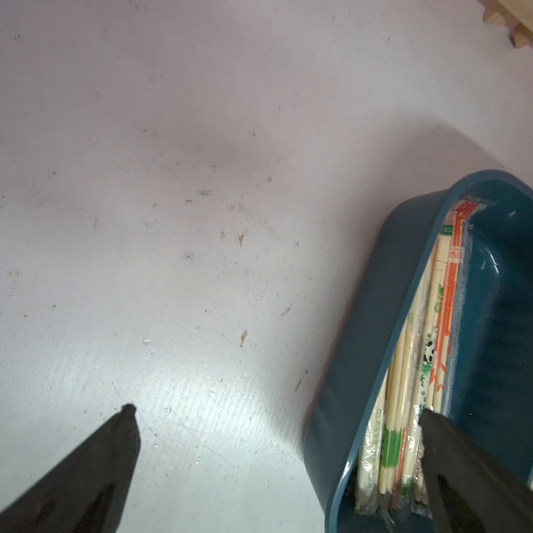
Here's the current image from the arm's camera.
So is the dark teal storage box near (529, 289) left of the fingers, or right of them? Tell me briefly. The dark teal storage box? right.
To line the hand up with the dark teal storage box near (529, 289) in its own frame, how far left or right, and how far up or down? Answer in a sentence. Shift 0.216 m right and 0.045 m down.
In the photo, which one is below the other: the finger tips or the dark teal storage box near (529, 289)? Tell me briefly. In the photo, the finger tips are below the dark teal storage box near (529, 289).
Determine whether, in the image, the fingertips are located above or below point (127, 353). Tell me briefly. In the image, the fingertips are below point (127, 353).
